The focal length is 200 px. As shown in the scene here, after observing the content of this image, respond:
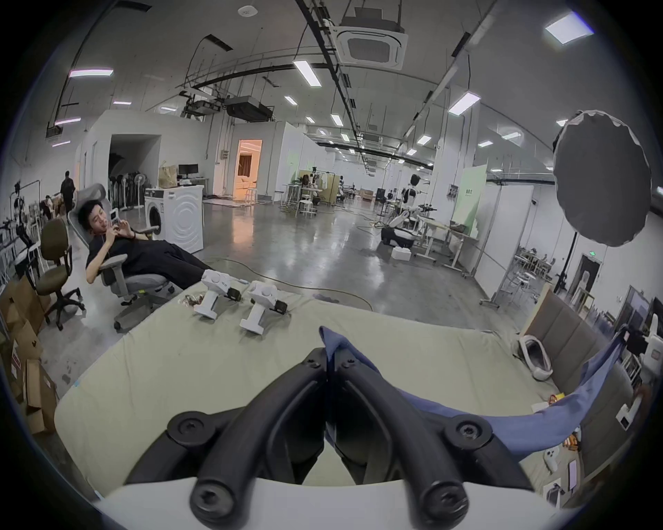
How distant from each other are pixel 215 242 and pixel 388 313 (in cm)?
255.5

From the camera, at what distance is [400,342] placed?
0.750 meters

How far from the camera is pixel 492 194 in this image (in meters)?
2.594

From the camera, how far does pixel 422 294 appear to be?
7.385 feet

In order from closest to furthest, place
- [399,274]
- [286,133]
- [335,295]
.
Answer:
[335,295] < [399,274] < [286,133]

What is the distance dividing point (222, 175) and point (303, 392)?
7.838 meters

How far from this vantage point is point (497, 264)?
2.241 metres

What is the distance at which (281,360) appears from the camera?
581mm

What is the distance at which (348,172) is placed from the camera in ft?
20.859

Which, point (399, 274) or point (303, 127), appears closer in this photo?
point (399, 274)

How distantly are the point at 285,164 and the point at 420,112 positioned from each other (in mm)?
4870

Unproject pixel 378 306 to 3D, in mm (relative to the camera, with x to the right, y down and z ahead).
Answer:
(462, 395, 1861)

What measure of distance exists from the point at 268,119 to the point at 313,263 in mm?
6225

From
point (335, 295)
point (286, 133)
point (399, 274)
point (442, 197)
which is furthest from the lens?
point (286, 133)

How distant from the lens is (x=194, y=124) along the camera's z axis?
14.561ft

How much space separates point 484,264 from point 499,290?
71.6 centimetres

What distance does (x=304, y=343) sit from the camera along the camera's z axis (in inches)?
26.51

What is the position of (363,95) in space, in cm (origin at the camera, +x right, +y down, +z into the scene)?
(108.2, -579.0, 493.6)

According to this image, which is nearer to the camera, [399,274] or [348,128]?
[399,274]

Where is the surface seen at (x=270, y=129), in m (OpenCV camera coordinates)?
(-2.113, -4.753, 5.527)

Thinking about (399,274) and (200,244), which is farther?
(399,274)

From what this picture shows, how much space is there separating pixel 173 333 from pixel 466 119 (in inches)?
287.13

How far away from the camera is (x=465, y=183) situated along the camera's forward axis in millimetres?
3348
